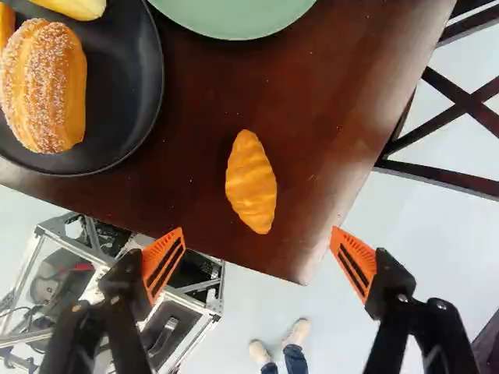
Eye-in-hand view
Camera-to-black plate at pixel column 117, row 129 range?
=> Around 23.7 centimeters
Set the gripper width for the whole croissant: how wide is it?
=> Around 6.6 centimeters
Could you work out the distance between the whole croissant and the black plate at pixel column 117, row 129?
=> Around 18.7 centimeters
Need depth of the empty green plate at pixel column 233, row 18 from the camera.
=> Around 20.7 centimeters
